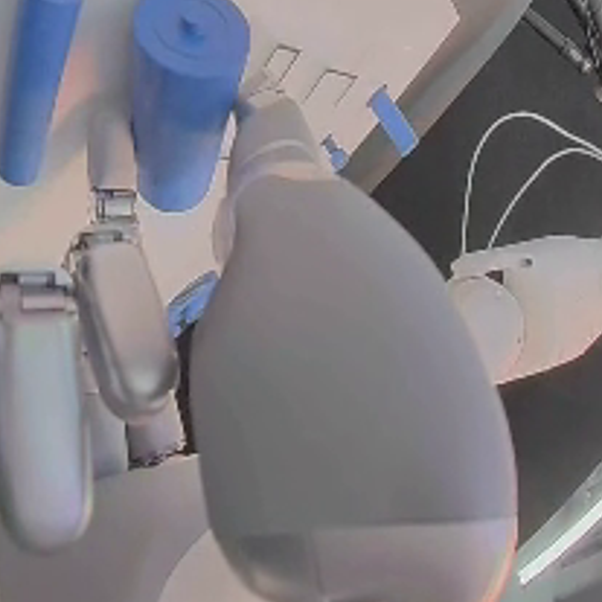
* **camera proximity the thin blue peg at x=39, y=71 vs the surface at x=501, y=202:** The thin blue peg at x=39, y=71.
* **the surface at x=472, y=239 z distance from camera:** 80.0 centimeters.
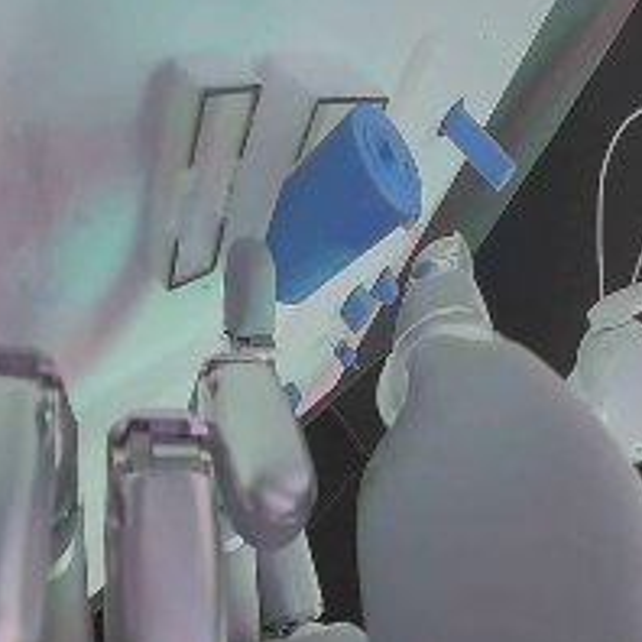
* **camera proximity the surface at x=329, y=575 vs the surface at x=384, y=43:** The surface at x=384, y=43.
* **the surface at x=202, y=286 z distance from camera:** 16.7 centimeters.
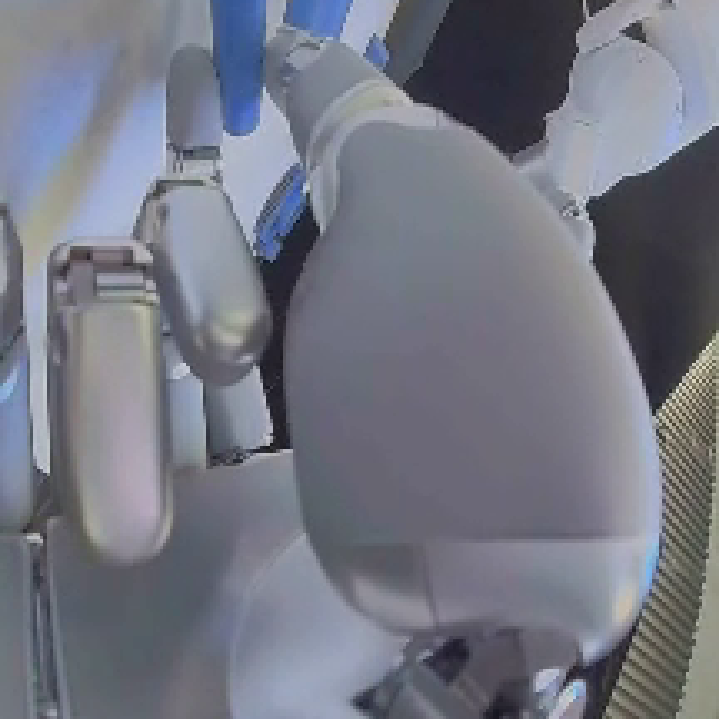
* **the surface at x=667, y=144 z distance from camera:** 30.1 centimeters.
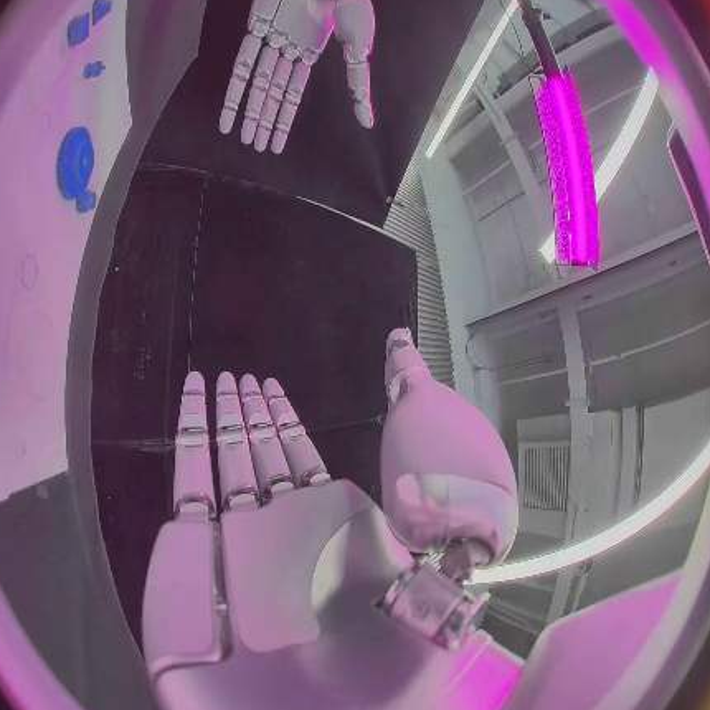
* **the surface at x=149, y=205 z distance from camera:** 50.1 centimeters.
